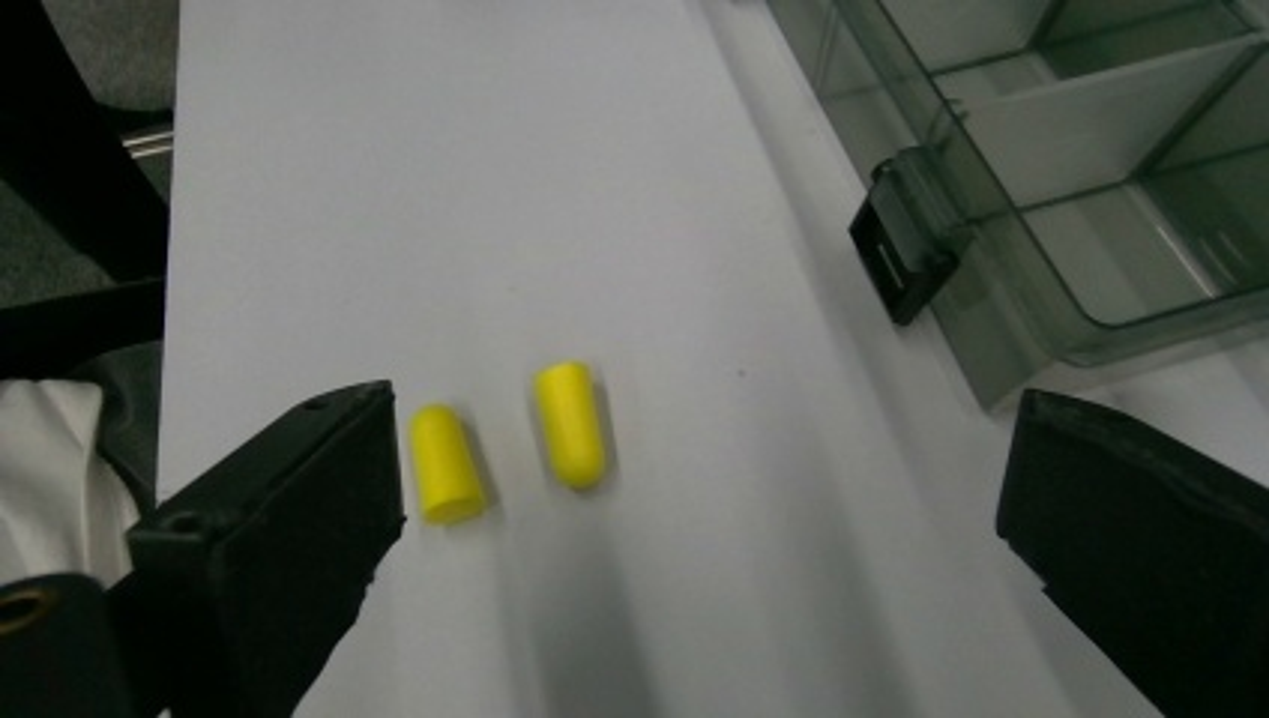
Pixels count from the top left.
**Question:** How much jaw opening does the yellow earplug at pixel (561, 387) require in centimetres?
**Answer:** 1.2 centimetres

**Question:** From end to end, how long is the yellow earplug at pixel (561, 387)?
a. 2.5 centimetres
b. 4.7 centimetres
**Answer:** a

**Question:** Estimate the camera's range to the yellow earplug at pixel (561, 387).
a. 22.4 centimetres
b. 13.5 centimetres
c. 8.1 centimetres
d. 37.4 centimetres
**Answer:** b

